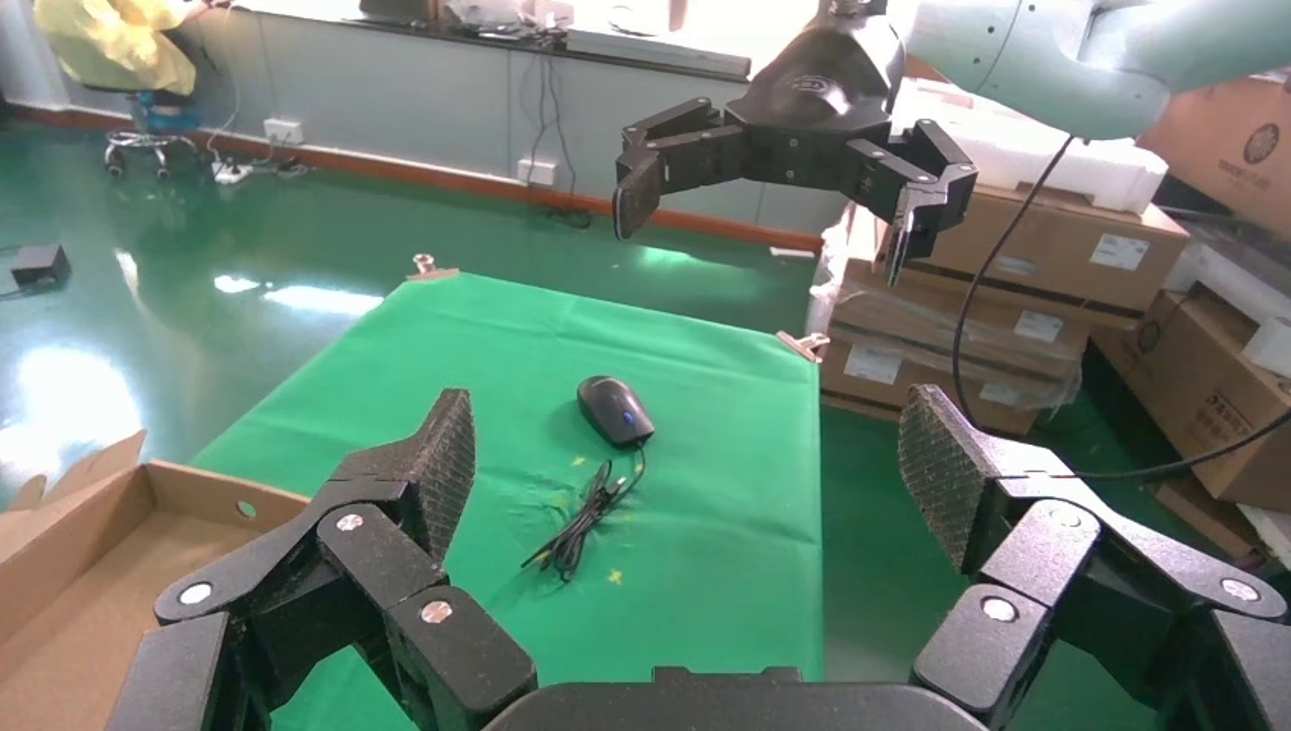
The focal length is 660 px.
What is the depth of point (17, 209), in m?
2.67
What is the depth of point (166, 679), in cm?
7.7
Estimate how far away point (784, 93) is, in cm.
32.3
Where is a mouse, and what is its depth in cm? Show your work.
Pixel: (615, 410)
Opposite edges: (596, 430), (634, 391)
Apparent size = √((634 − 596)² + (430 − 391)²) = 54 px
True size ≈ 6.0 cm
Depth = focal length × true size / apparent size = 660 × 6.0 / 54 = 73.3 cm
